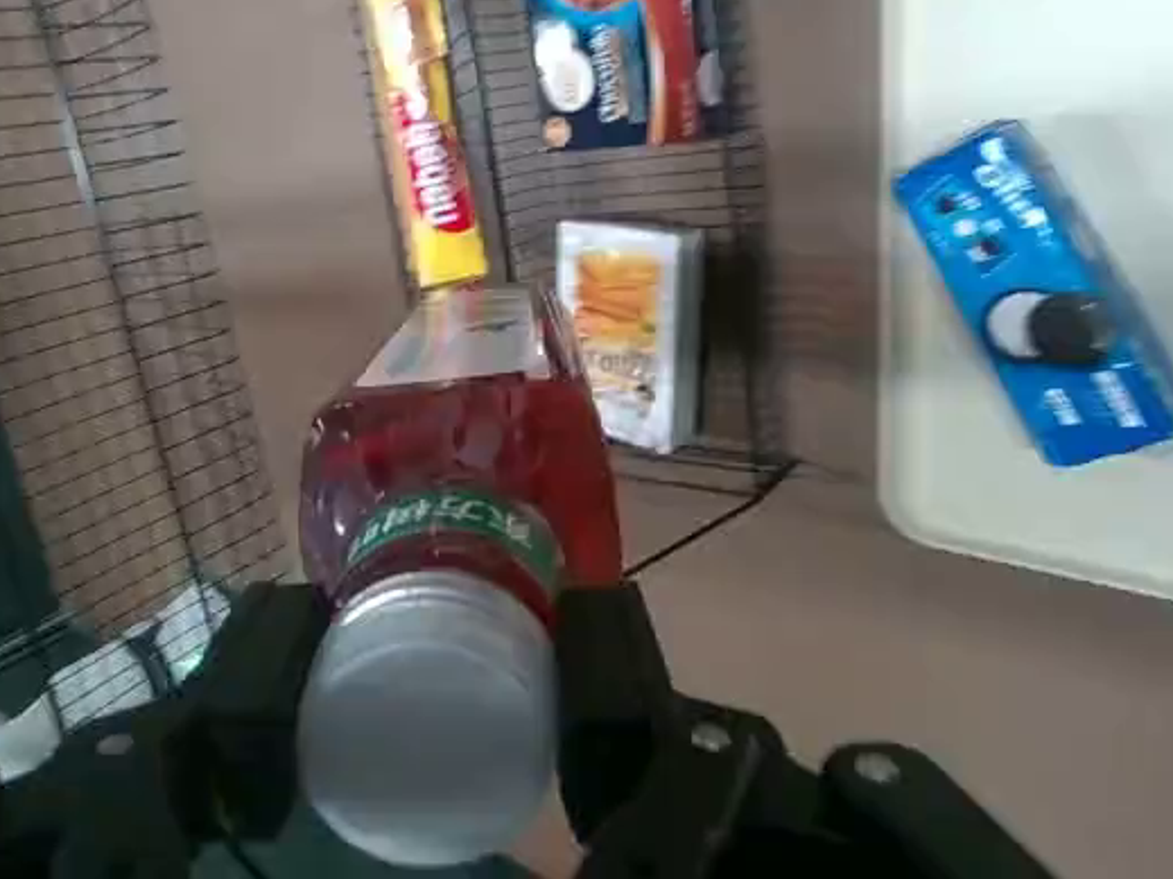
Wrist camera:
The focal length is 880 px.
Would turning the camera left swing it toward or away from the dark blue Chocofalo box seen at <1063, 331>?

away from

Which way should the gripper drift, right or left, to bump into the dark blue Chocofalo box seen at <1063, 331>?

right

